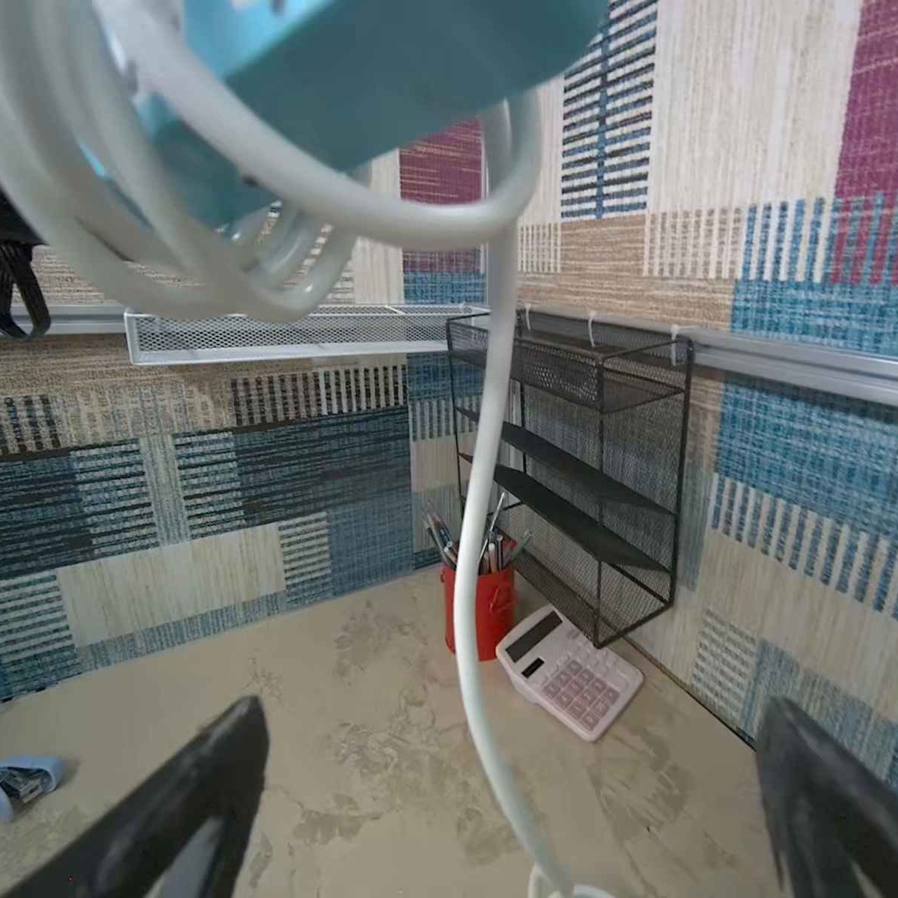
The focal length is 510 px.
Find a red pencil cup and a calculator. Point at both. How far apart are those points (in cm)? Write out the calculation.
Red pencil cup: at (495, 600), depth ≈ 61.8 cm
Calculator: at (575, 678), depth ≈ 58.8 cm
Offset in the image plane ≈ 12.1 cm
Depth offset = 61.8 − 58.8 = 3.0 cm
Total distance = √(offset in the image plane² + depth offset²) = √(12.1² + 3.0²) = 12.5 cm
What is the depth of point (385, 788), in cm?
48.3
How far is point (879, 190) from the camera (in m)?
0.380
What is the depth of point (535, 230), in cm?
74.5
